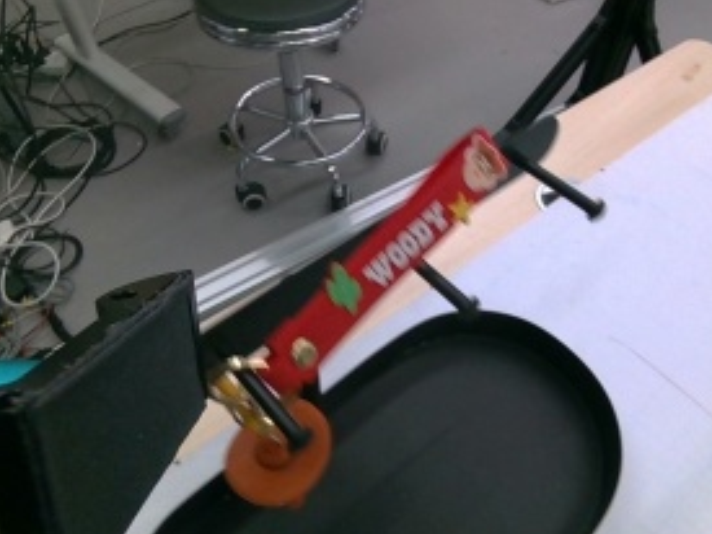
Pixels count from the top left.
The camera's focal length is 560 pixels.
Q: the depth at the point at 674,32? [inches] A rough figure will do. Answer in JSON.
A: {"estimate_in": 70}
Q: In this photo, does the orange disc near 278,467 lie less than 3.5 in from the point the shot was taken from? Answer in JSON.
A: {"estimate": false}
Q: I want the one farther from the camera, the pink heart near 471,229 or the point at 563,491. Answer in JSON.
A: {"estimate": null}
